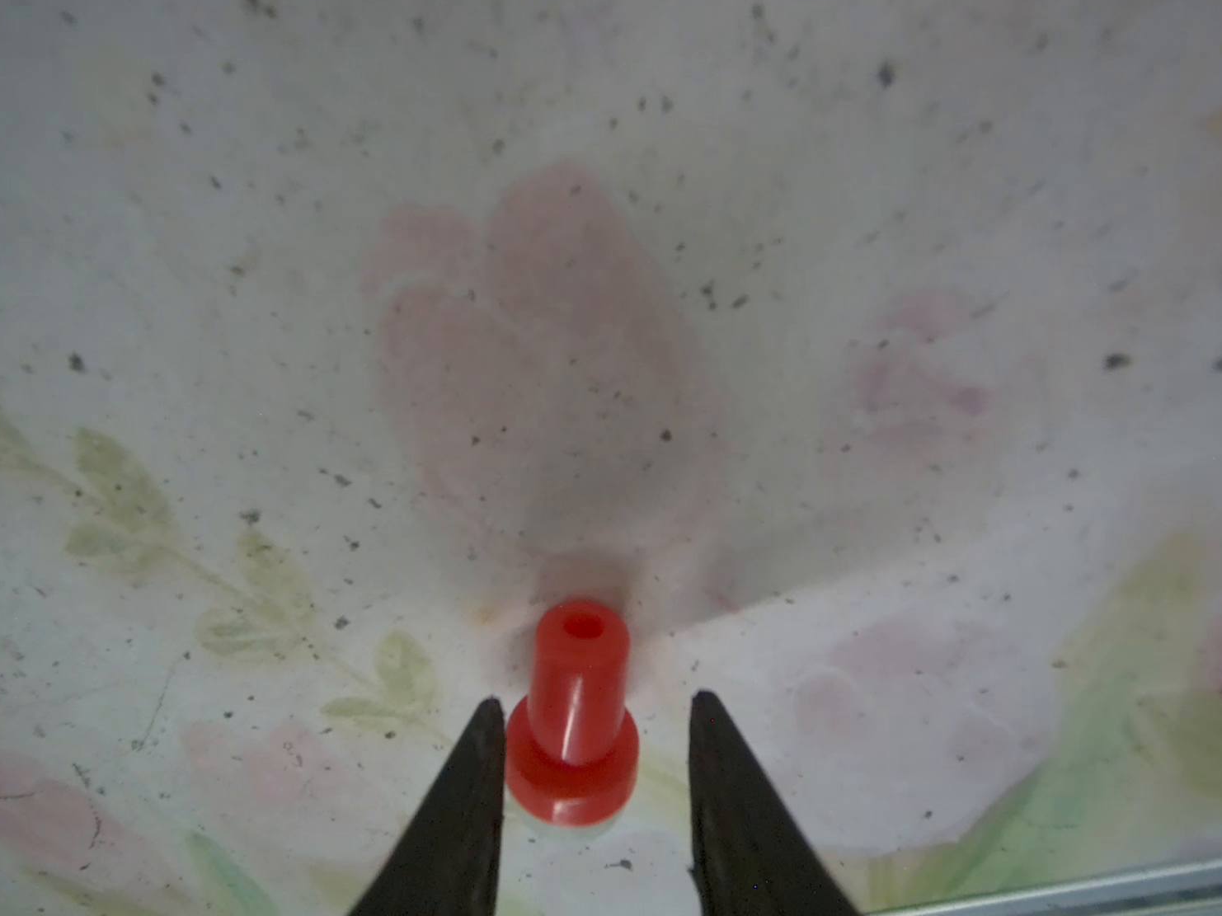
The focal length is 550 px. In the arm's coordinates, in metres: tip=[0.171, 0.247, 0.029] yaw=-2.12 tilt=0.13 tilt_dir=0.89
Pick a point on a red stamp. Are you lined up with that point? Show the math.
Red stamp: at (574, 722)
Going straight down, the gripper lands at: (595, 724)
Error right in the picture ≈ -0.004 m
Error up in the picture ≈ 0.000 m
Picture right, in the arm's axes = (cos(yaw), sin(yaw)) = (cos(-2.12), sin(-2.12)) = (-0.522, -0.853)
Picture up, in the arm's axes = (-sin(yaw), cos(yaw)) = (0.853, -0.522)
Move = error right × picture right + error up × picture up = -0.004 × (-0.522, -0.853) + 0.000 × (0.853, -0.522) = (0.002, 0.003) m
Goal = tip + move = (0.171, 0.247) + (0.002, 0.003) = (0.173, 0.250) m
Length of the move = √(0.002² + 0.003²) = 0.004 m
Lined up (within 0.02 m)? 0.004 < 0.02, so yes
